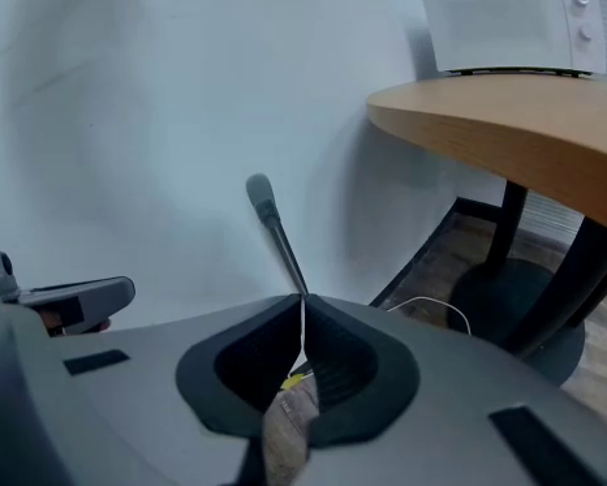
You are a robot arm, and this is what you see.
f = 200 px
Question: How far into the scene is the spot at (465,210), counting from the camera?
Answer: 929 millimetres.

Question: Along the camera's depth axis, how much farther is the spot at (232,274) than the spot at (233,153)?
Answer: 89 millimetres.

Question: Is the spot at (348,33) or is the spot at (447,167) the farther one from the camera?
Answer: The spot at (447,167).

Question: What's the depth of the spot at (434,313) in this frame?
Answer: 726 millimetres.

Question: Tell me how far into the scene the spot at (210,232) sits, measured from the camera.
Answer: 320 millimetres.

